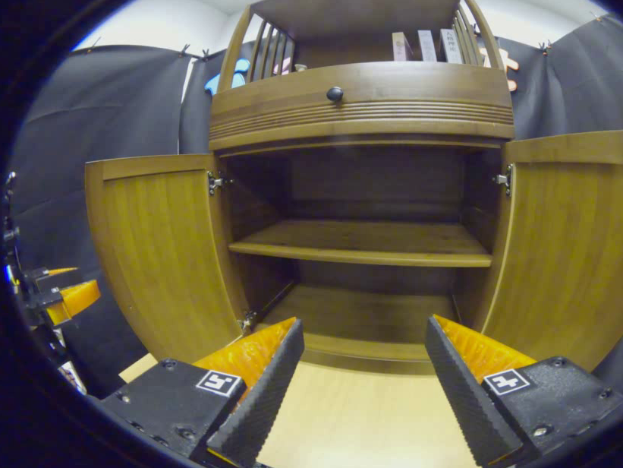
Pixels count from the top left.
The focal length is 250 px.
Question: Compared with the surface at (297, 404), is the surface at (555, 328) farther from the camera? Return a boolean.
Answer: False

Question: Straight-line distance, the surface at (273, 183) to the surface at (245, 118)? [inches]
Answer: 13.2 inches

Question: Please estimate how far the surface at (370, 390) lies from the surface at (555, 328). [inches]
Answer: 18.3 inches

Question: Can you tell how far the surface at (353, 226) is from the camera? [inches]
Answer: 25.7 inches

